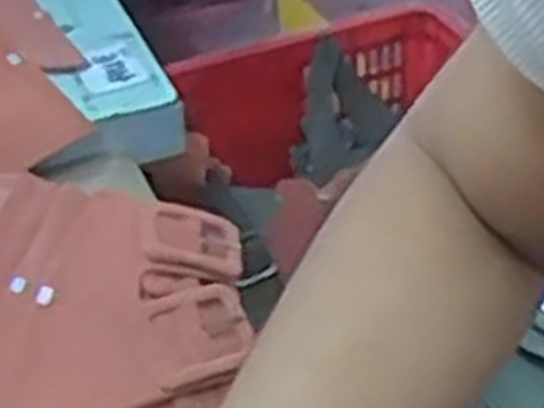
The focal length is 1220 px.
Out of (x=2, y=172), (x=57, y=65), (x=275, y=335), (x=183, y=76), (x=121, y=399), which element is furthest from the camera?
(x=183, y=76)

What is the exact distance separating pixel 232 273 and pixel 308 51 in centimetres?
60.0

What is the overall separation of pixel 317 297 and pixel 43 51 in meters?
0.420

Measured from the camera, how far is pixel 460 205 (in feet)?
1.280

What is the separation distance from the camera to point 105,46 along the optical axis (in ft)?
2.522

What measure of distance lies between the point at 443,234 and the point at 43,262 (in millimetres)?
253

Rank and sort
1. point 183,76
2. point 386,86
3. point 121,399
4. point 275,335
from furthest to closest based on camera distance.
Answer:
point 386,86
point 183,76
point 121,399
point 275,335

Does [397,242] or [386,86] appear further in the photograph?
[386,86]

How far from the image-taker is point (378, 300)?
0.372 m

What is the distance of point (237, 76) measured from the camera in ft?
3.756

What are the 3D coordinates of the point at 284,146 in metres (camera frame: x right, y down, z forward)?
(0.013, -0.056, 1.205)

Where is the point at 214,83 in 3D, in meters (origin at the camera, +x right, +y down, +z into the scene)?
(-0.053, -0.112, 1.130)

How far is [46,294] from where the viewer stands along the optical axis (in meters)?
0.565

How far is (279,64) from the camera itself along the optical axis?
3.852 feet

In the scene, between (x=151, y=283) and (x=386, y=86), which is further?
(x=386, y=86)

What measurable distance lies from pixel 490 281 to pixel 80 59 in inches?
17.01

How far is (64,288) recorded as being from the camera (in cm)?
57.0

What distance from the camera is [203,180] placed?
3.576 ft

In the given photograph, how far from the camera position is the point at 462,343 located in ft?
1.268

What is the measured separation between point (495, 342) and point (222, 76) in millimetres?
762

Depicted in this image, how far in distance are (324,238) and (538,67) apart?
4.72 inches

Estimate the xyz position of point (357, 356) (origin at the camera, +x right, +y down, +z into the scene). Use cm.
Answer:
(2.5, 4.5, 36.1)
